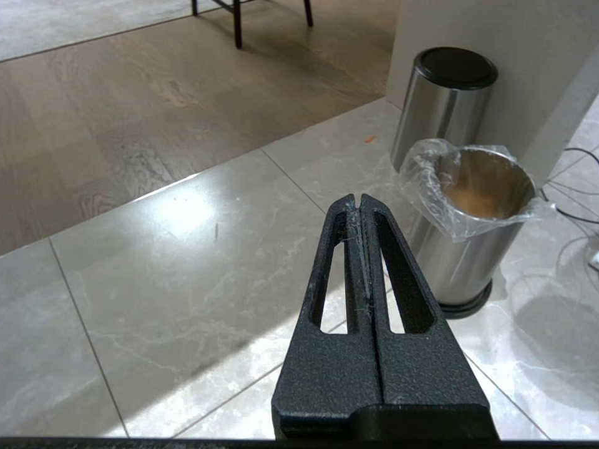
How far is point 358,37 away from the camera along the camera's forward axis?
183.6 centimetres

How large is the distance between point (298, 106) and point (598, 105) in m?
1.10

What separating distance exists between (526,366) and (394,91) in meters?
0.99

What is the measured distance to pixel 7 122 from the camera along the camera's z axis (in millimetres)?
1391

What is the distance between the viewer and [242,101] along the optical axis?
1478 millimetres

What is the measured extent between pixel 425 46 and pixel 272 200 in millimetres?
660

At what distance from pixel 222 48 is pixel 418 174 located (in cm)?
132.1

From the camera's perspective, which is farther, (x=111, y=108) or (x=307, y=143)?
(x=111, y=108)

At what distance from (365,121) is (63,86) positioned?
43.61 inches

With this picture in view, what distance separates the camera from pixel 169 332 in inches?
34.03

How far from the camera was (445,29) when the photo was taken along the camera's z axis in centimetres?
112.6

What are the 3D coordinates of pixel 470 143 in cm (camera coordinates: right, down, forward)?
(46.5, -21.9, 108.4)

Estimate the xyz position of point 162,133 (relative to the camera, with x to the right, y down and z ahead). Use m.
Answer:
(-0.440, -0.294, 1.346)

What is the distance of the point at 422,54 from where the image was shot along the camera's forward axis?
103.0 centimetres

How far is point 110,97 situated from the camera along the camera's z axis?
1492mm

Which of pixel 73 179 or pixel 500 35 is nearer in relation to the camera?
pixel 500 35

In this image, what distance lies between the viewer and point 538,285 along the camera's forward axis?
0.93 m

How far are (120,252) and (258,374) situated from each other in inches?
18.40

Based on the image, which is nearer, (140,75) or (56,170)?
(56,170)

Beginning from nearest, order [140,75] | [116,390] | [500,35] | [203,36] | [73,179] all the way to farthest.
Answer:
[116,390], [500,35], [73,179], [140,75], [203,36]

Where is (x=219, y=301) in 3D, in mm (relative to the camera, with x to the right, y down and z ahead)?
(-177, 172, 916)

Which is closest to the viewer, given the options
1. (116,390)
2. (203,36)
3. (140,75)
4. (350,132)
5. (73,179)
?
(116,390)

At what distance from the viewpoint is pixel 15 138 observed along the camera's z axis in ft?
4.37
